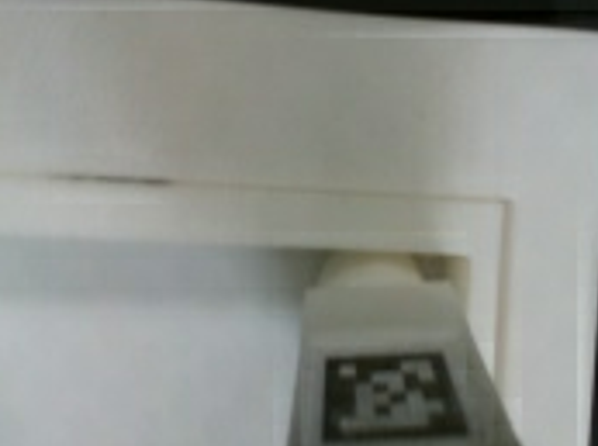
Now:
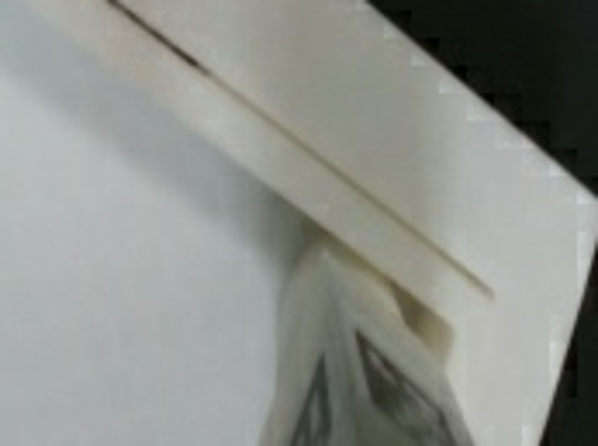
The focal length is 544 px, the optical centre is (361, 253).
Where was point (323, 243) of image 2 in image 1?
[329, 262]
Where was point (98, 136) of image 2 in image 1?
[111, 300]
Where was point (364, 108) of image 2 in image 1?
[328, 110]
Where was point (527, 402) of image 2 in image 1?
[563, 288]
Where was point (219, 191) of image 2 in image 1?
[228, 278]
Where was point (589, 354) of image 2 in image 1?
out of view
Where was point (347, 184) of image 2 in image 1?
[328, 195]
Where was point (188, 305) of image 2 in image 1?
[224, 401]
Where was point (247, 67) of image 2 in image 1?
[209, 150]
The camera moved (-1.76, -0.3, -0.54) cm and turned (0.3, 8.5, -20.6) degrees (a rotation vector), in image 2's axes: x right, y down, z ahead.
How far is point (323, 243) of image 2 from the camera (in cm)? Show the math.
Match in image 1: (329, 262)
Lens distortion: small
Corrected for the turn = (329, 262) rotated by (-0.3, -8.5, 20.6) degrees = (247, 238)
Shift in x = 247 - 323 = -76 px
Pixels from centre = 247 - 361 = -114 px
Depth = (focal length * move right - pixels from centre * move ahead) / shift = (544 * (-1.76) - (-114) * (-0.54)) / (-76) = (-957.44 - 61.56) / (-76) = -1019 / (-76) = 13.4 cm
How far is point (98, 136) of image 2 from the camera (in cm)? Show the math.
Match in image 1: (111, 300)
Lens distortion: small, but non-square pixels can throw off triangulation
Depth by eye ≈ 13.5 cm
